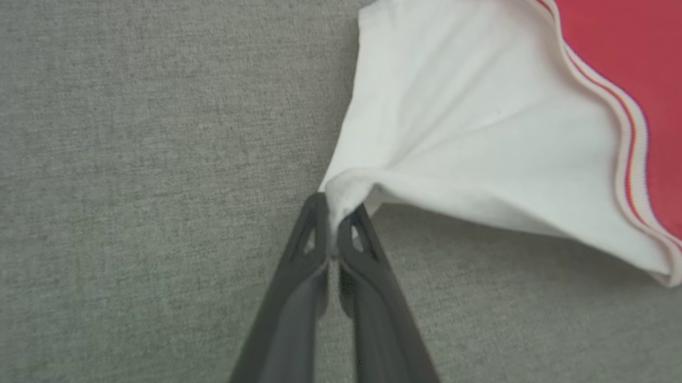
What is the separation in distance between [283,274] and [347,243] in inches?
0.63

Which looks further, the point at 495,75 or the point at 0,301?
the point at 495,75

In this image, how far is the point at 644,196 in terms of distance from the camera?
0.530 ft

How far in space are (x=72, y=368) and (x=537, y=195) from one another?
0.529ft

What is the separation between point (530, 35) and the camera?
0.562 ft

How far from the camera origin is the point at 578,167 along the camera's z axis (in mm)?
156

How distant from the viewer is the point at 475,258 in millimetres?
139

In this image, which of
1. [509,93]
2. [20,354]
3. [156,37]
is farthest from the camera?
[509,93]

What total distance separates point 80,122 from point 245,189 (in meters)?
0.060

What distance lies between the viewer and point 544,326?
13.9cm

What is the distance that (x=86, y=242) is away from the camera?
110 millimetres

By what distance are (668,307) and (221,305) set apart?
0.171 m

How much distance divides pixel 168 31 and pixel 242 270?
95 mm

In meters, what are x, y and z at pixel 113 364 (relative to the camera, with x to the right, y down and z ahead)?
(-0.064, 0.049, 0.103)

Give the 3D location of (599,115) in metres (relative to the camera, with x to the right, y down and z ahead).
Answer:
(0.109, -0.032, 0.163)

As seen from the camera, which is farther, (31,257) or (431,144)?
(431,144)

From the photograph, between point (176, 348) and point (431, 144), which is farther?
point (431, 144)

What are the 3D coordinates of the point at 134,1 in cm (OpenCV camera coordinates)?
(-8.0, -7.4, 13.9)

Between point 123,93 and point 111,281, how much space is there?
6.4cm

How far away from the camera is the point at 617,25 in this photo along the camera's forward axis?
0.201 m

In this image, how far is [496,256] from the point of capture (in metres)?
0.141

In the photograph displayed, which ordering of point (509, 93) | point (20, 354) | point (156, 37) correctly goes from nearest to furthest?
point (20, 354) → point (156, 37) → point (509, 93)

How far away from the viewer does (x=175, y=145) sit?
0.408ft
